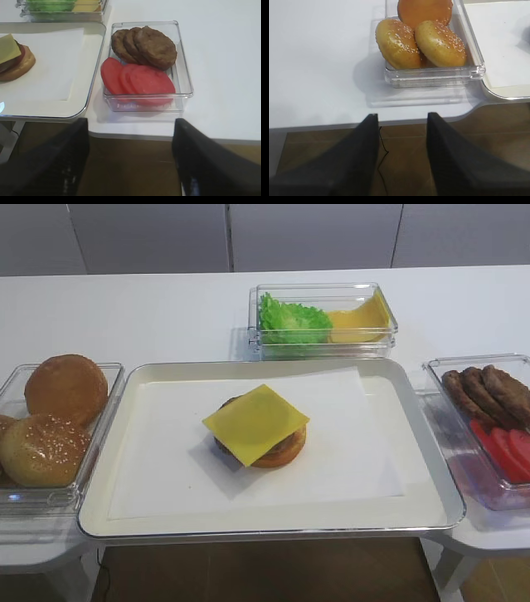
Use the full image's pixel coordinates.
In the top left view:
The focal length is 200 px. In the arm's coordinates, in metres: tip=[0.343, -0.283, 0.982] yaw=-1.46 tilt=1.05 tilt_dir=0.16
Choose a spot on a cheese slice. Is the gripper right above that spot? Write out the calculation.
Cheese slice: pixel (7, 49)
Spot straight below the gripper: (141, 194)
Gap right in the image ~ -0.243 m
Gap up in the image ~ 0.242 m
Image right, in the arm's axes = (cos(yaw), sin(yaw)) = (cos(-1.46), sin(-1.46)) = (0.111, -0.994)
Image up, in the arm's axes = (-sin(yaw), cos(yaw)) = (0.994, 0.111)
Move = gap right * image right + gap up * image up = -0.243 * (0.111, -0.994) + 0.242 * (0.994, 0.111) = (0.214, 0.268) m
Target = tip + move = (0.343, -0.283) + (0.214, 0.268) = (0.557, -0.015) m
Length of the move = sqrt(0.214**2 + 0.268**2) = 0.343 m
Lined up (within 0.02 m)? 0.343 >= 0.02, so no
